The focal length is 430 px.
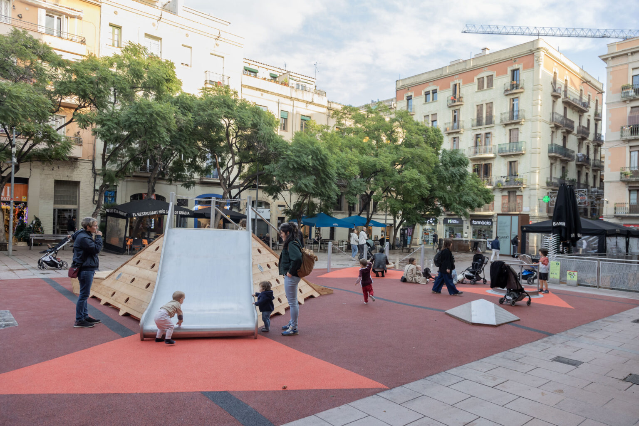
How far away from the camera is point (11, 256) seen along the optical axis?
63.7 ft

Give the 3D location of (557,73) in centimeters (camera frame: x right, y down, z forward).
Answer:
(2331, -1366, 4194)

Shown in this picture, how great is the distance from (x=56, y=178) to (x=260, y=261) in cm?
2331

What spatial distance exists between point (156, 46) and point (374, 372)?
108 feet

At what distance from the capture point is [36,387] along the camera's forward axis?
4809 mm

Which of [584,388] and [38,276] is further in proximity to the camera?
[38,276]

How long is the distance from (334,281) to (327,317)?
6.13 metres

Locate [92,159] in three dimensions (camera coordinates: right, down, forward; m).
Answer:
(-14.89, -3.48, 28.12)

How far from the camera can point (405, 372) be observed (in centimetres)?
575

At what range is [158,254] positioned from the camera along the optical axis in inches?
374

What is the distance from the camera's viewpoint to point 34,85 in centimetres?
2038

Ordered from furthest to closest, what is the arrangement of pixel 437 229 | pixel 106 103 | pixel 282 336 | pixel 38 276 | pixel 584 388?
1. pixel 437 229
2. pixel 106 103
3. pixel 38 276
4. pixel 282 336
5. pixel 584 388

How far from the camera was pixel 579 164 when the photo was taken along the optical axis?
4491 centimetres

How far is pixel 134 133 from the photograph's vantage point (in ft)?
70.2

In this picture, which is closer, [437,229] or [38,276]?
[38,276]

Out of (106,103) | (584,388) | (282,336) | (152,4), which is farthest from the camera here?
(152,4)

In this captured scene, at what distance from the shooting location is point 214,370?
221 inches

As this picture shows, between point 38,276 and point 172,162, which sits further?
point 172,162

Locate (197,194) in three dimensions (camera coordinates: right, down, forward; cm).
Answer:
(-950, -141, 3347)

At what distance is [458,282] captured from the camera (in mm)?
15484

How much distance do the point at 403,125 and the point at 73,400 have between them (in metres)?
31.0

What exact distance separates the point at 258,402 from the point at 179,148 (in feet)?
70.5

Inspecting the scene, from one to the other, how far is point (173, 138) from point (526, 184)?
3239 cm
